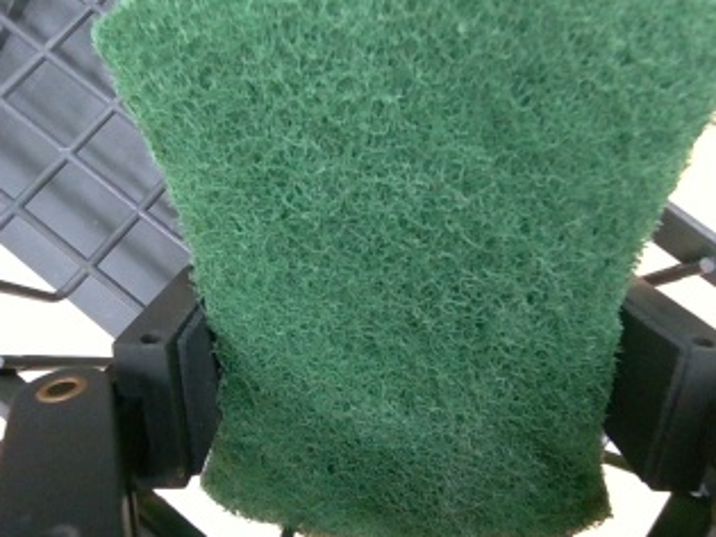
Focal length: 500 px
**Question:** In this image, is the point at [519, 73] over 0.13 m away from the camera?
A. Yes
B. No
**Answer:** B

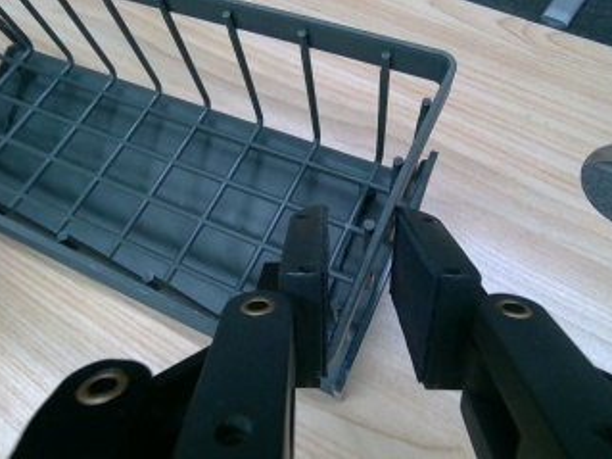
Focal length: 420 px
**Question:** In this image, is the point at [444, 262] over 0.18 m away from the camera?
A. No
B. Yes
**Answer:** A

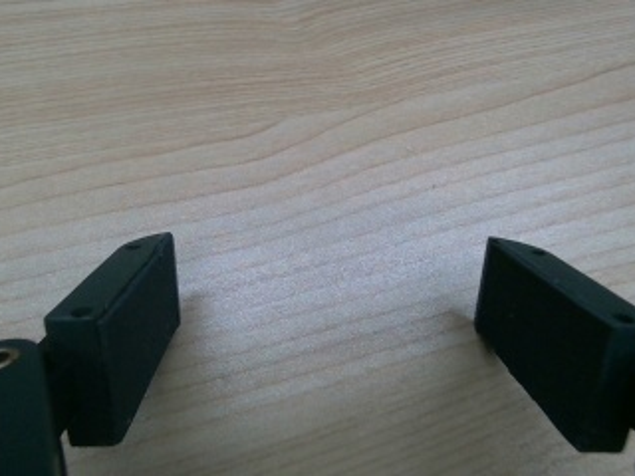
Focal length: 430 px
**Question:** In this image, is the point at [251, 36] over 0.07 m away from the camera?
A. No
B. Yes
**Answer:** B

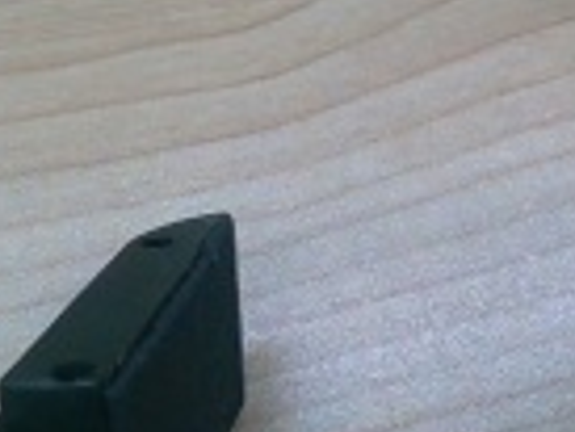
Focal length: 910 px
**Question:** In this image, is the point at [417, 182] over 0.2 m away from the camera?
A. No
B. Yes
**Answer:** A

